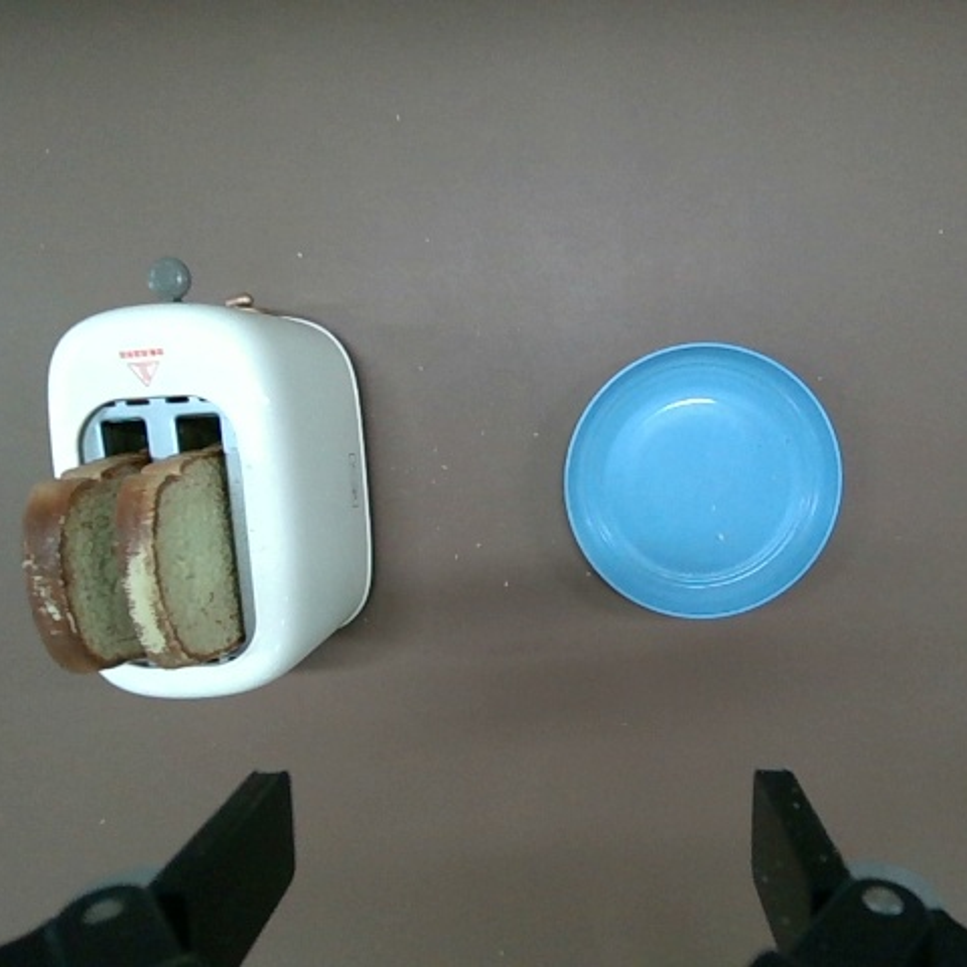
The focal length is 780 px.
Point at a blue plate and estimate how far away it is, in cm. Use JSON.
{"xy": [704, 458], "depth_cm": 57.3}
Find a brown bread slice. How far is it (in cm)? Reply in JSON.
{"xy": [69, 522], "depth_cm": 36.3}
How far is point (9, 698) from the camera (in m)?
0.612
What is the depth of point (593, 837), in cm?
61.8
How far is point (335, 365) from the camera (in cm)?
53.7
